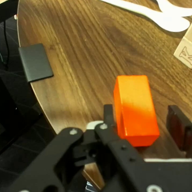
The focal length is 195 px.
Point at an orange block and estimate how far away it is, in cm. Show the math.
Pixel: (134, 99)
Edges: (130, 75), (140, 146)
Apparent size = sqrt((140 - 130)**2 + (146 - 75)**2) = 72 px
Actual size ~ 6.5 cm
Distance = focal length * actual size / apparent size = 195 * 6.5 / 72 = 17.6 cm
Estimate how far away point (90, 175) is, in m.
0.162
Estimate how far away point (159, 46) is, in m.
0.252
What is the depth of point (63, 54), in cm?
22.8
